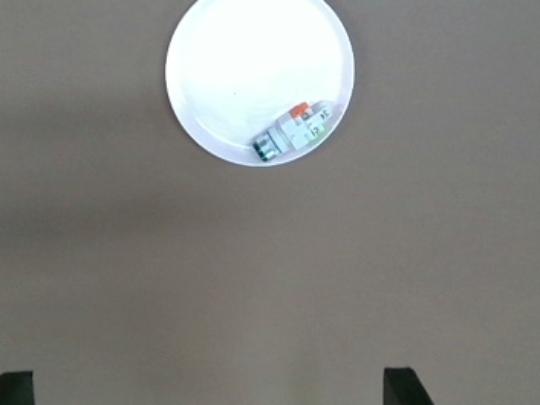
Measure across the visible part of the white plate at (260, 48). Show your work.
Actual size ≈ 18.5 cm
Opposite edges: (165, 71), (354, 71)
Size in the image = 354 − 165 = 189 px
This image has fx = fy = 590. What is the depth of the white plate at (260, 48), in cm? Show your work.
Distance from the camera = focal length × actual size / size in the image = 590 × 18.5 / 189 = 57.8 cm
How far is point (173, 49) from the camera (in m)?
0.575
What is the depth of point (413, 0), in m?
0.582
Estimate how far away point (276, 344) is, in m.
0.674
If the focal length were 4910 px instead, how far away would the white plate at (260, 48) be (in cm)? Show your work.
Distance from the camera = focal length × actual size / size in the image = 4910 × 18.5 / 189 = 480.6 cm
